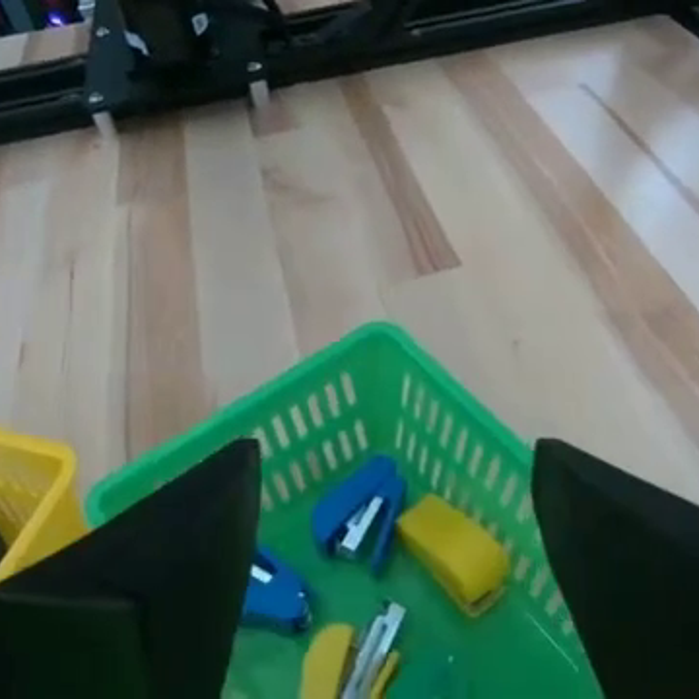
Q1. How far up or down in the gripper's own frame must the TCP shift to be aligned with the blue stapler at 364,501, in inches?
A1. 2.6 inches down

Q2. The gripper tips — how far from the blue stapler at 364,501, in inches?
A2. around 4.3 inches

